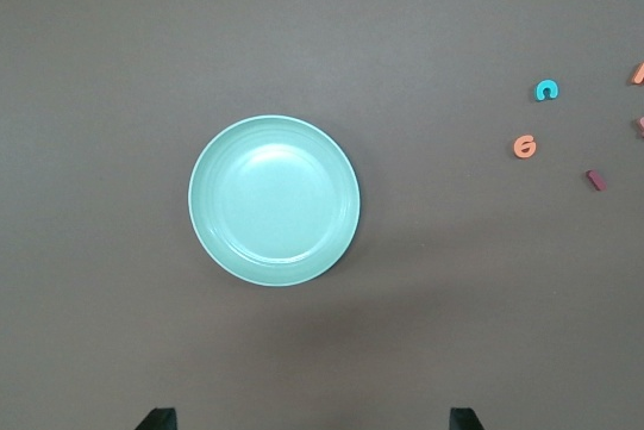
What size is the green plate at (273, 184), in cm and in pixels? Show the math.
True size: about 19.6 cm
Edge pixels: (213, 139), (334, 261)
Size in the image = sqrt((334 - 213)^2 + (261 - 139)^2) = 172 px
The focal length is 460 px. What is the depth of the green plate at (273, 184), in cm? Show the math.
Distance from the camera = focal length * true size / size in the image = 460 * 19.6 / 172 = 52.4 cm
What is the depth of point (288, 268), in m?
0.56
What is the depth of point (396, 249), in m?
0.56
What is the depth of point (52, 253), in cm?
56.8
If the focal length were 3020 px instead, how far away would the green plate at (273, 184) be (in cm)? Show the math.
Distance from the camera = focal length * true size / size in the image = 3020 * 19.6 / 172 = 344.1 cm
